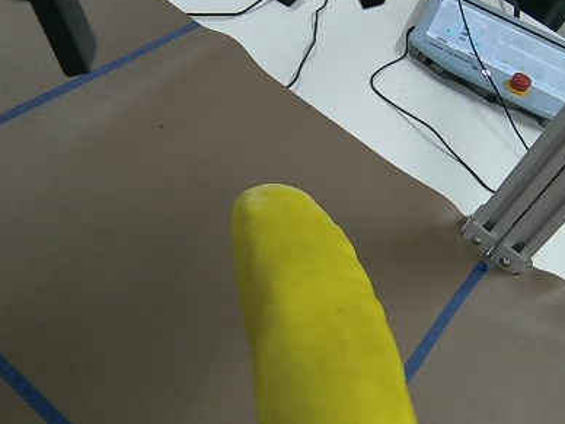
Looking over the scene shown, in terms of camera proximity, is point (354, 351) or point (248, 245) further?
point (248, 245)

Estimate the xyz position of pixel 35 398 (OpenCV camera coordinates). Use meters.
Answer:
(-0.161, 0.121, 0.445)

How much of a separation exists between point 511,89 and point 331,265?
0.895 meters

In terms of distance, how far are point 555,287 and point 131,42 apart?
488 millimetres

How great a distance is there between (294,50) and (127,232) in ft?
1.623

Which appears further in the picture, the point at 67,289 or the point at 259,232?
the point at 67,289

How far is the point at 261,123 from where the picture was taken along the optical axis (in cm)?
67.1

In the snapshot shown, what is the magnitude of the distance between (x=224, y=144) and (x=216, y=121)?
31mm

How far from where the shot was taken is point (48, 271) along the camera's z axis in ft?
1.652

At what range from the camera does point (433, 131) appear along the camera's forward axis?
0.923 meters

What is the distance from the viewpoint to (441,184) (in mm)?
857

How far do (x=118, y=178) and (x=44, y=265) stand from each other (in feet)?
0.348

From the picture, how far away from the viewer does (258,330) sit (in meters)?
0.177

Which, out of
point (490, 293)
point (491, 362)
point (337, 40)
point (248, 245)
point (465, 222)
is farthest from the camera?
point (337, 40)

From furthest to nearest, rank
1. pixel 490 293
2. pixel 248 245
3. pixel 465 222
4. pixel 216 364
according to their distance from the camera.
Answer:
1. pixel 465 222
2. pixel 490 293
3. pixel 216 364
4. pixel 248 245

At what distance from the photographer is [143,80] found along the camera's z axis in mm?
661

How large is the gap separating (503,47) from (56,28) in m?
0.984

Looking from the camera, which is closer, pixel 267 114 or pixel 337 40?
pixel 267 114

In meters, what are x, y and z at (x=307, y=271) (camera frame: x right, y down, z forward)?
(0.007, 0.016, 0.186)

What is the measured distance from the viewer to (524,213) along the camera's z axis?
1.950 ft

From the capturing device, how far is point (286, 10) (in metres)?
1.007

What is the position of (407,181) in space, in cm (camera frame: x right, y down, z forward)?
(12.6, -3.1, 67.7)

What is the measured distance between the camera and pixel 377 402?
0.149 metres
